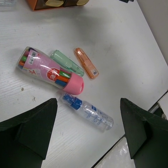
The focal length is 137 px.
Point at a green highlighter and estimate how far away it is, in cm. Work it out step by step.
Position in the image: (67, 63)
Endpoints: (52, 52), (83, 75)
Apparent size = √((83 − 52)² + (75 − 52)²) = 39 px
True size ≈ 8.6 cm
Depth = focal length × true size ÷ apparent size = 137 × 8.6 ÷ 39 = 30.2 cm
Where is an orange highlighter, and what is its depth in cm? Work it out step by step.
Position in the image: (86, 63)
Endpoints: (76, 48), (95, 77)
Apparent size = √((95 − 76)² + (77 − 48)²) = 35 px
True size ≈ 8.6 cm
Depth = focal length × true size ÷ apparent size = 137 × 8.6 ÷ 35 = 33.7 cm
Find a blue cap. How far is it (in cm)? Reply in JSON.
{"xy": [75, 103], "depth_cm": 28.0}
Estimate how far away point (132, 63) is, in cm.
45.8
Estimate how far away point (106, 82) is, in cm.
37.3
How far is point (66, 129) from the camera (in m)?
0.280
